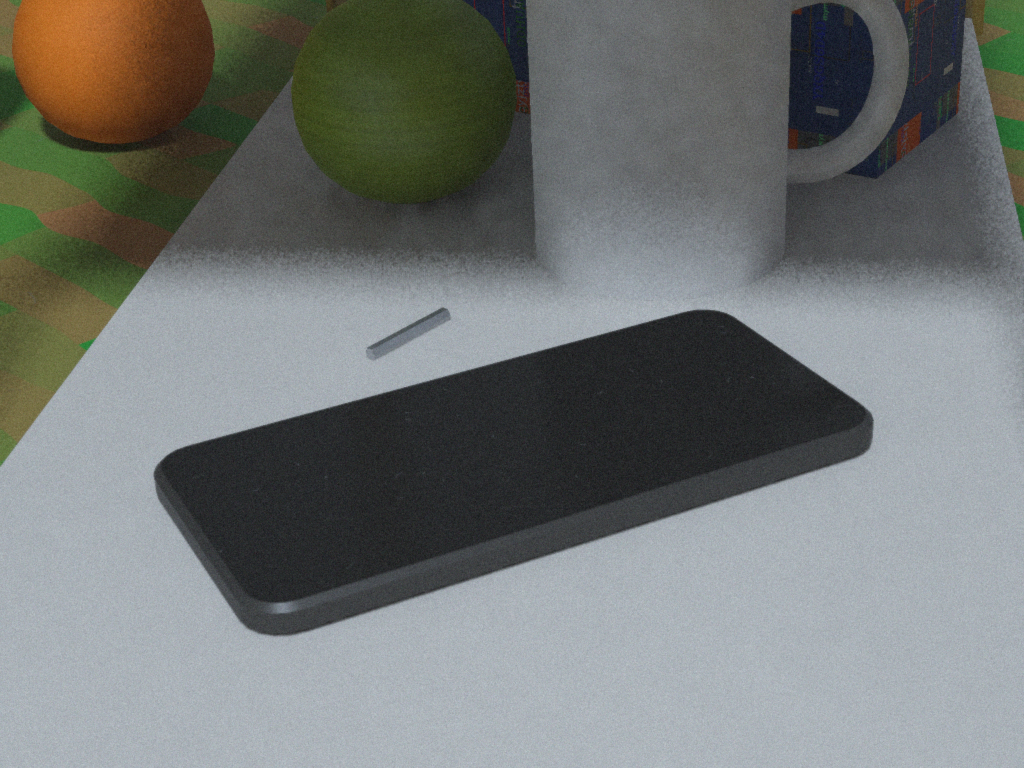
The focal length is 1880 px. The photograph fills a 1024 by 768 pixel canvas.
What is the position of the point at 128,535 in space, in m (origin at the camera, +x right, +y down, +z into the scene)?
(-0.088, 0.035, 0.431)

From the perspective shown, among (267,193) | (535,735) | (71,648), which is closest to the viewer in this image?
(535,735)

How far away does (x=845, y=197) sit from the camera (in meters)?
0.588

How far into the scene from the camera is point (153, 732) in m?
0.367

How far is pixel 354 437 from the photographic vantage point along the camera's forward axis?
45.0 centimetres

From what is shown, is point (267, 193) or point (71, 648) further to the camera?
point (267, 193)

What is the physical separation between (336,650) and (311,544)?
0.098 ft

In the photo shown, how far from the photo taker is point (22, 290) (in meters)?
0.571

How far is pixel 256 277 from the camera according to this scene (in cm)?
55.4

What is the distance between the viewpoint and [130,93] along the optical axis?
0.646 metres

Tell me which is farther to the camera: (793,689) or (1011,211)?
(1011,211)

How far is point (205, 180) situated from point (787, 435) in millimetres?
277

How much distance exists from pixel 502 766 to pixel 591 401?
0.129 metres

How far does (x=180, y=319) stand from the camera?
0.531 m

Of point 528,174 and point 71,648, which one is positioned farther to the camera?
point 528,174

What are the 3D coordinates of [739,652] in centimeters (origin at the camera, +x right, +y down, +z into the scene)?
(4.6, 5.4, 38.1)

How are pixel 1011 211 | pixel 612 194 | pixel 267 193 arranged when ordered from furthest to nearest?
pixel 267 193 > pixel 1011 211 > pixel 612 194

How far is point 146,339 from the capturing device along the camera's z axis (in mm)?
520

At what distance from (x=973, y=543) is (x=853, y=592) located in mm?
34

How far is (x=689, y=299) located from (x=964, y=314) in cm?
7.5

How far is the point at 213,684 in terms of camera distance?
38.0 centimetres

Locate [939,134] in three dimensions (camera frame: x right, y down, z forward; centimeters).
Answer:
(14.4, -8.4, 63.3)

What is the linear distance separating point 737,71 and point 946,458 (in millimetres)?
124
